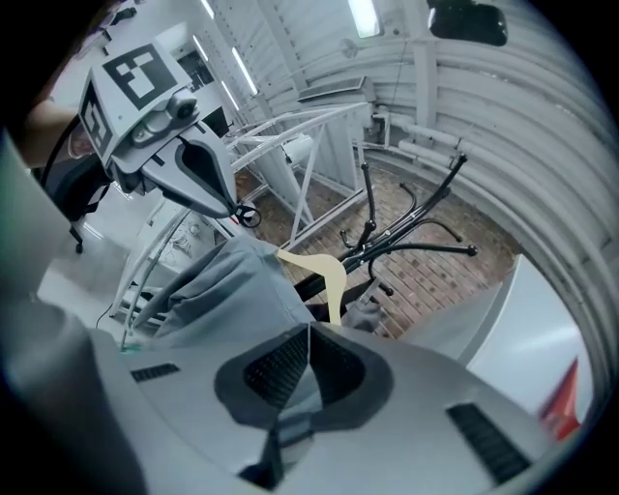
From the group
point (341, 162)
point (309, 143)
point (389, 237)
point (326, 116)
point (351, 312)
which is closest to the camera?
point (351, 312)

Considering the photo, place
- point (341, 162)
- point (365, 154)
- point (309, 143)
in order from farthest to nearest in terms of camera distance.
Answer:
1. point (365, 154)
2. point (341, 162)
3. point (309, 143)

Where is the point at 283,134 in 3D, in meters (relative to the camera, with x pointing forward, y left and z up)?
(0.523, 0.112, 0.474)

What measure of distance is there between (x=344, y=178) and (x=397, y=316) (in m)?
0.991

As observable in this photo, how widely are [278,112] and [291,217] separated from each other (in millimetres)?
3371

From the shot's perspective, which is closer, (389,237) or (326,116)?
(389,237)

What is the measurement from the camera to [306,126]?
0.531m

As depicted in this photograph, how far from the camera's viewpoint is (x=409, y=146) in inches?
36.59

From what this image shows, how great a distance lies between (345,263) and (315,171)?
4.220 ft

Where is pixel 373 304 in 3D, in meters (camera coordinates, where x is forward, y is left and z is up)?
(0.326, -0.154, -0.139)

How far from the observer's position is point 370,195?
36.8 cm

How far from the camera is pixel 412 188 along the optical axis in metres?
1.032

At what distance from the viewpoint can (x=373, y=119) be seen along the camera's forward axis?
1.094 m

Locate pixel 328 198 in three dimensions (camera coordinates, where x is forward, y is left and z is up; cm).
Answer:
(125.2, -15.9, 42.9)

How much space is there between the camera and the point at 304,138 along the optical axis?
2.599ft

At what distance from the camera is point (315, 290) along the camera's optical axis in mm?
358

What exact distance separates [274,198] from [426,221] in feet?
4.692

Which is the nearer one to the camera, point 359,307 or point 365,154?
point 359,307

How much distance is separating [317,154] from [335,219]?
0.588 meters

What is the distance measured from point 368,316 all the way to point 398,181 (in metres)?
1.277

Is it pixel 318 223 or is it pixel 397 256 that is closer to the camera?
pixel 397 256

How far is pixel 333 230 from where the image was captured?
3.436 feet

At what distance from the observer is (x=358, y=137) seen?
2.391ft
